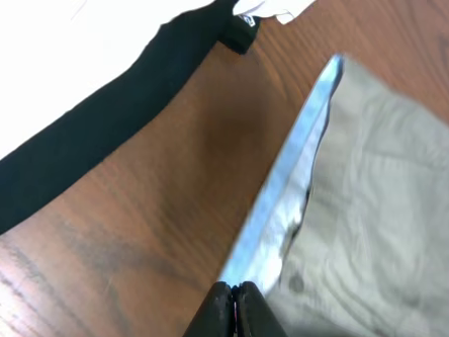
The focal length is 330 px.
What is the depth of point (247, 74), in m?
0.310
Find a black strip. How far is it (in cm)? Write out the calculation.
Location: (37, 171)
Opposite edges: (55, 121), (92, 167)
Apparent size = √((92 − 55)² + (167 − 121)²) = 59 px
Actual size ≈ 4.1 cm
Distance = focal length × actual size / apparent size = 330 × 4.1 / 59 = 22.9 cm
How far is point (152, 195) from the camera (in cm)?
26.5
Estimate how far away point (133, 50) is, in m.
0.264
